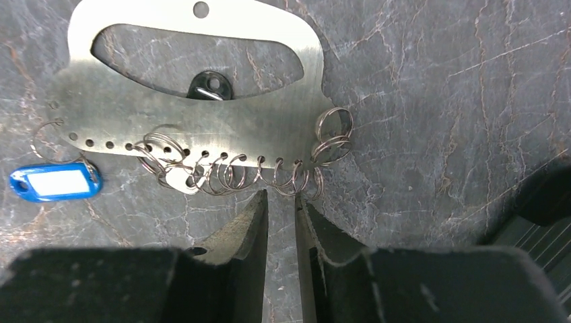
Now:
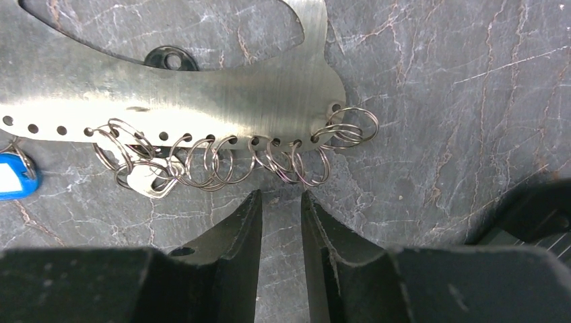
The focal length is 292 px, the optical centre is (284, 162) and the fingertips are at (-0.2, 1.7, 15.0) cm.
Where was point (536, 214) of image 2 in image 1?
[550, 198]
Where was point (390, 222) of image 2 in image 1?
[403, 212]
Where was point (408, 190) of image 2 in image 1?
[417, 180]
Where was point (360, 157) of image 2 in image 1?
[365, 151]
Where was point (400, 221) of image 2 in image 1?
[413, 211]
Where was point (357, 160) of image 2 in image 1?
[363, 153]
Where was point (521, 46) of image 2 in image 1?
[513, 35]
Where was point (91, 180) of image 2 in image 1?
[138, 180]
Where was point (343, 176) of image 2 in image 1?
[351, 169]
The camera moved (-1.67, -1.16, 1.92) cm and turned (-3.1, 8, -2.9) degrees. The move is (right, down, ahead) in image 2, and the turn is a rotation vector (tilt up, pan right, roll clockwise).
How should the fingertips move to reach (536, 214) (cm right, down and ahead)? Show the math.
Match in image 1: (550, 198)
Lens distortion: small
With the camera's turn undone = (550, 198) rotated by (3.1, -8, 2.9) degrees = (481, 190)
Disparity in x = 481 − 536 = -55 px
Pixels from centre = 481 − 284 = 197 px
Depth = (focal length × move right − pixels from centre × move ahead) / disparity = (292 × (-1.67) − 197 × 1.92) / (-55) = (-487.64 − 378.24) / (-55) = -865.88 / (-55) = 15.7 cm
Right of the camera ≈ 13.7 cm
Down from the camera ≈ 2.9 cm
From the fingertips = (right, down, depth) − fingertips = (13.7, 2.9, 15.7) − (-0.2, 1.7, 15.0) = (13.9, 1.2, 0.7) cm
Between the fingers? no
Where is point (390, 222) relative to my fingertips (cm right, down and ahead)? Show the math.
Match in image 1: (403, 212)
Lens distortion: small
With the camera's turn undone = (403, 212) rotated by (3.1, -8, 2.9) degrees = (355, 199)
Disparity in x = 355 − 390 = -35 px
Pixels from centre = 355 − 284 = 71 px
Depth = (focal length × move right − pixels from centre × move ahead) / disparity = (292 × (-1.67) − 71 × 1.92) / (-35) = (-487.64 − 136.32) / (-35) = -623.96 / (-35) = 17.8 cm
Right of the camera = (x − centre x) × depth / focal length = (390 − 284) × 17.8 / 292 = 6.5 cm
Down from the camera = (y − centre y) × depth / focal length = (222 − 162) × 17.8 / 292 = 3.7 cm
From the fingertips = (right, down, depth) − fingertips = (6.5, 3.7, 17.8) − (-0.2, 1.7, 15.0) = (6.7, 2.0, 2.8) cm
Between the fingers? no
